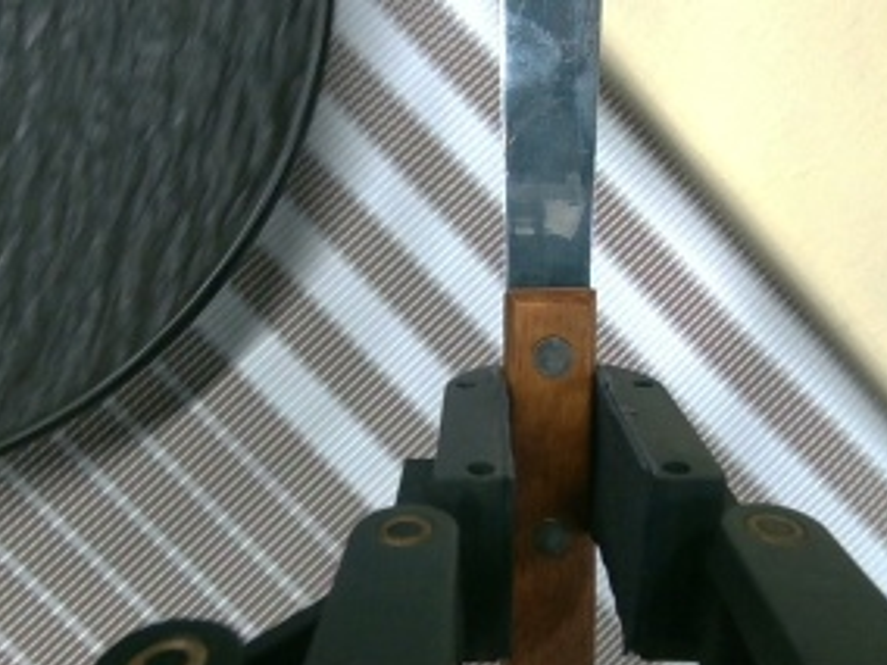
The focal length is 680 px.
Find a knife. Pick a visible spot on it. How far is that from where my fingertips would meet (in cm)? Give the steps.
Where the fingertips would meet: pixel (551, 419), depth ~ 11.4 cm
Knife: pixel (551, 54), depth ~ 8.7 cm
Forward = object depth - fingertip depth = 8.7 - 11.4 = -2.7 cm
Right of the fingertips ~ -0.2 cm
Down from the fingertips ~ -4.9 cm
Total distance = sqrt(forward**2 + right**2 + down**2) = sqrt((-2.7)**2 + (-0.2)**2 + (-4.9)**2) = 5.6 cm
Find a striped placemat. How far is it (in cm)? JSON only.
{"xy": [173, 510], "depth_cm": 15.5}
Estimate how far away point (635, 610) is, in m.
0.075
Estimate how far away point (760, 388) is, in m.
0.165
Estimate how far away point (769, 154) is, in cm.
16.2
